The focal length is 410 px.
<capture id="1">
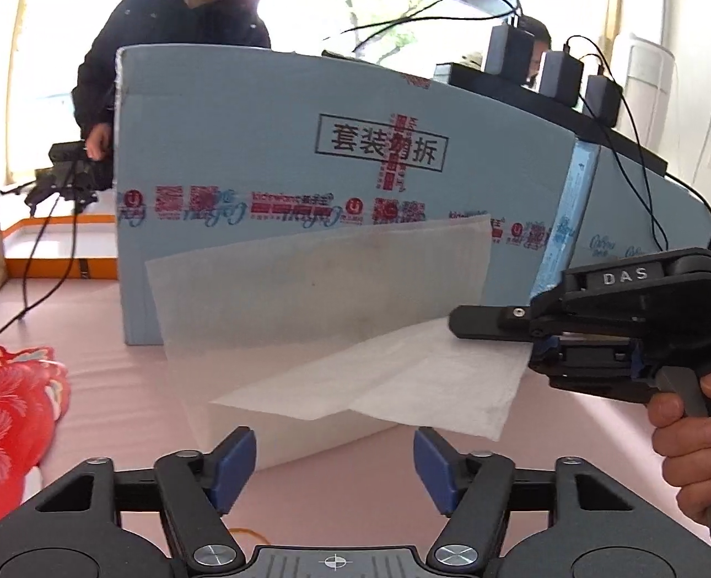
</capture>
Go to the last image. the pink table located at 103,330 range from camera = 38 cm.
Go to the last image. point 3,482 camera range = 18 cm.
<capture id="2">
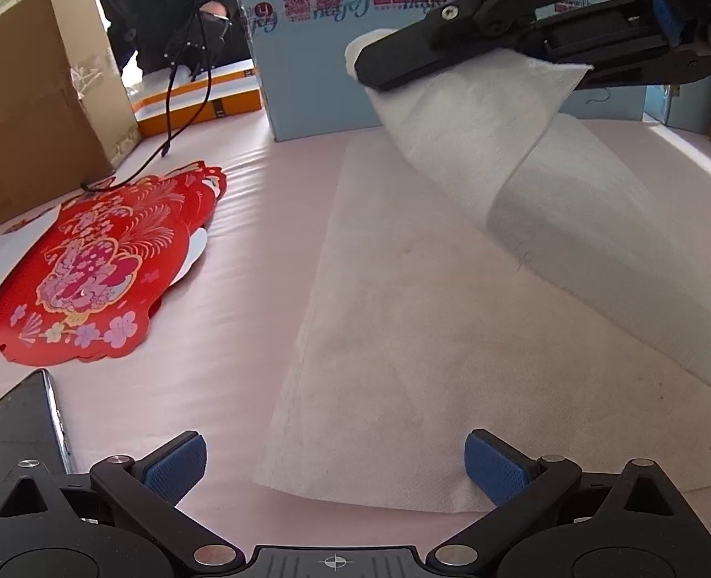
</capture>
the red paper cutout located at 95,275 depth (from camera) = 28 cm.
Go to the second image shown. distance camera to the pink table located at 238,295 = 24 cm.
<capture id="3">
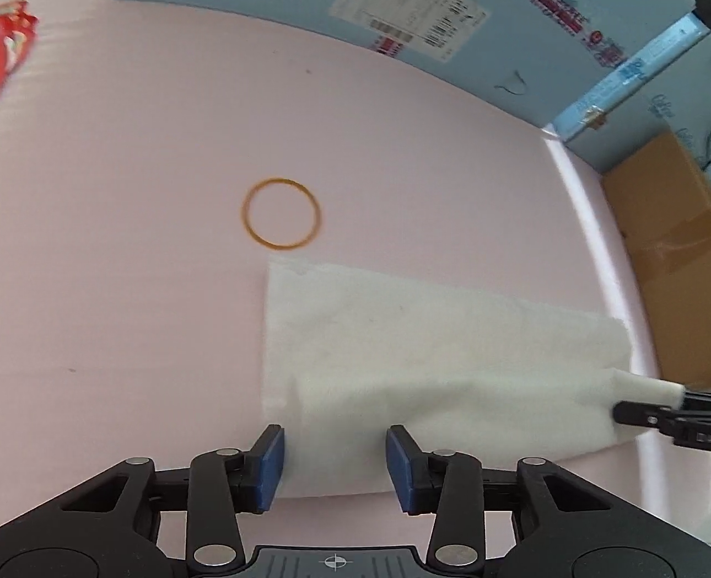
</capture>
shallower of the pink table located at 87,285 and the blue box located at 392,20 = The pink table.
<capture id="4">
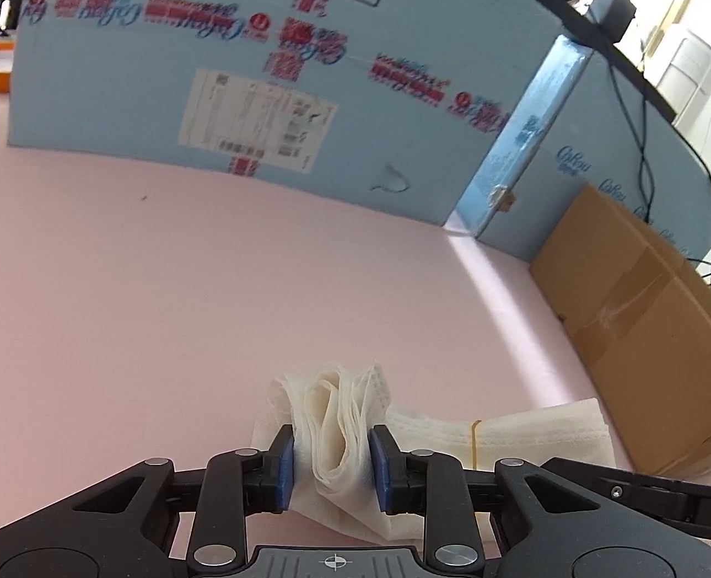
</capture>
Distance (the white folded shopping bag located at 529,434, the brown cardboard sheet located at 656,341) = 24 cm.
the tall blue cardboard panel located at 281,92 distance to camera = 33 cm.
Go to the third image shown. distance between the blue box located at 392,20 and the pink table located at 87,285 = 32 cm.
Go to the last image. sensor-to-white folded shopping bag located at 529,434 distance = 16 cm.
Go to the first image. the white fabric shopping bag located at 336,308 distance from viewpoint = 43 cm.
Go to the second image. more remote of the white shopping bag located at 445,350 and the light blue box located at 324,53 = The light blue box.
